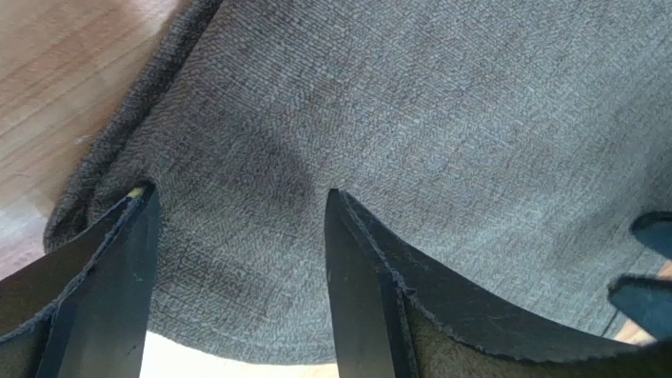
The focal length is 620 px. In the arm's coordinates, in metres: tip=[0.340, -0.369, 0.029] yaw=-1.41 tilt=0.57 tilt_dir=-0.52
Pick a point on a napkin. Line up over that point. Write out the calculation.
Napkin: at (513, 20)
Where the gripper would land: (227, 185)
Error right in the picture ≈ 0.086 m
Error up in the picture ≈ 0.035 m
Picture right, in the arm's axes = (cos(yaw), sin(yaw)) = (cos(-1.41), sin(-1.41)) = (0.160, -0.987)
Picture up, in the arm's axes = (-sin(yaw), cos(yaw)) = (0.987, 0.160)
Move = error right * picture right + error up * picture up = 0.086 * (0.160, -0.987) + 0.035 * (0.987, 0.160) = (0.048, -0.079) m
Goal = tip + move = (0.340, -0.369) + (0.048, -0.079) = (0.388, -0.448) m
Length of the move = sqrt(0.048^2 + (-0.079)^2) = 0.092 m
Lined up already (within 0.02 m)? 0.092 >= 0.02, so no
